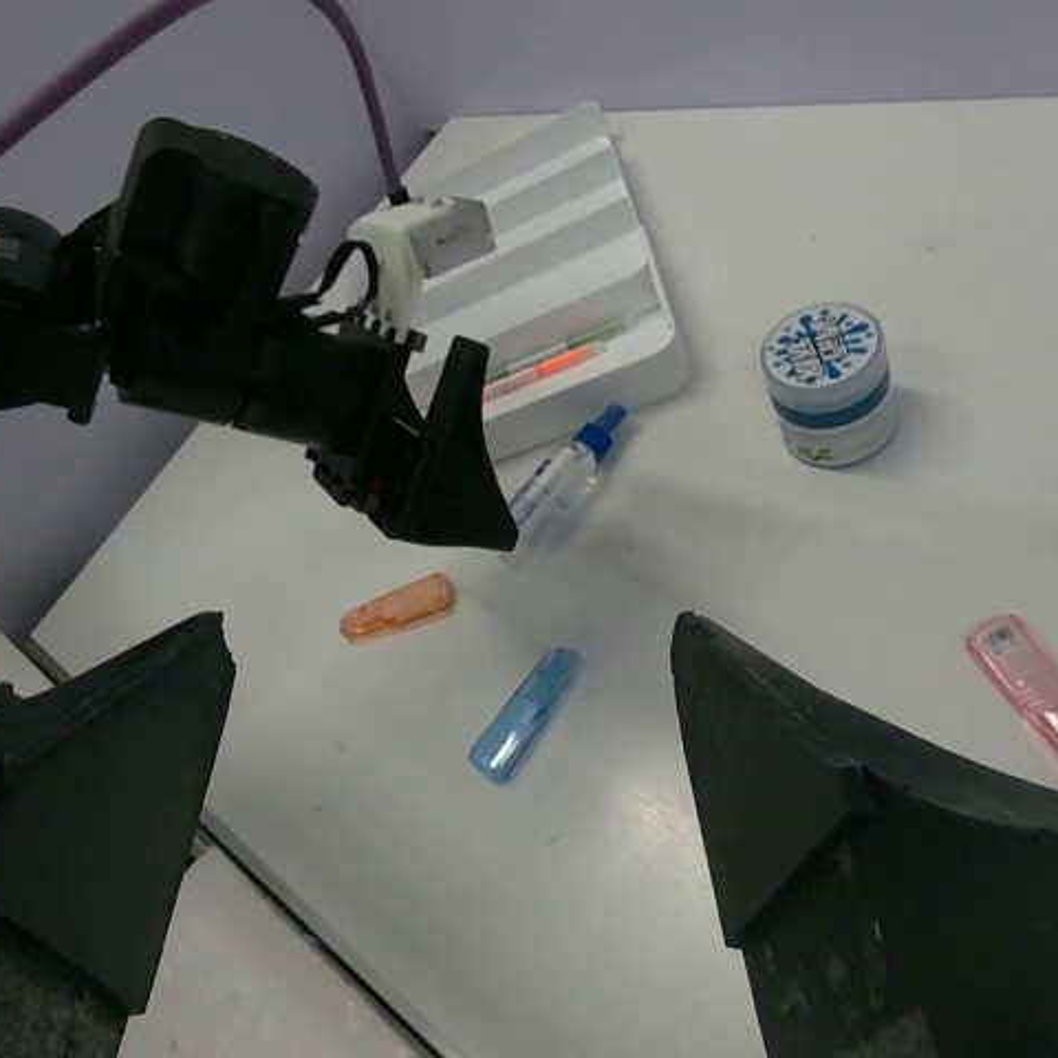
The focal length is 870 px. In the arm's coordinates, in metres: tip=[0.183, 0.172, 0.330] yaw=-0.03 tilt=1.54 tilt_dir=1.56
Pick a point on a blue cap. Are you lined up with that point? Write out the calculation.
Blue cap: at (598, 435)
Going straight down, the gripper lands at: (812, 968)
Offset right in the image ~ -0.062 m
Offset up in the image ~ 0.316 m
Image right, in the arm's axes = (cos(yaw), sin(yaw)) = (cos(-0.03), sin(-0.03)) = (1.000, -0.030)
Image up, in the arm's axes = (-sin(yaw), cos(yaw)) = (0.030, 1.000)
Move = offset right * image right + offset up * image up = -0.062 * (1.000, -0.030) + 0.316 * (0.030, 1.000) = (-0.053, 0.318) m
Goal = tip + move = (0.183, 0.172) + (-0.053, 0.318) = (0.130, 0.490) m
Length of the move = sqrt((-0.053)**2 + 0.318**2) = 0.322 m
Lined up (within 0.02 m)? 0.322 >= 0.02, so no
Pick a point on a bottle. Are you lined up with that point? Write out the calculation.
Bottle: at (547, 501)
Going straight down, the gripper lands at: (812, 968)
Offset right in the image ~ -0.100 m
Offset up in the image ~ 0.276 m
Image right, in the arm's axes = (cos(yaw), sin(yaw)) = (cos(-0.03), sin(-0.03)) = (1.000, -0.030)
Image up, in the arm's axes = (-sin(yaw), cos(yaw)) = (0.030, 1.000)
Move = offset right * image right + offset up * image up = -0.100 * (1.000, -0.030) + 0.276 * (0.030, 1.000) = (-0.092, 0.279) m
Goal = tip + move = (0.183, 0.172) + (-0.092, 0.279) = (0.091, 0.451) m
Length of the move = sqrt((-0.092)**2 + 0.279**2) = 0.294 m
Lined up (within 0.02 m)? 0.294 >= 0.02, so no
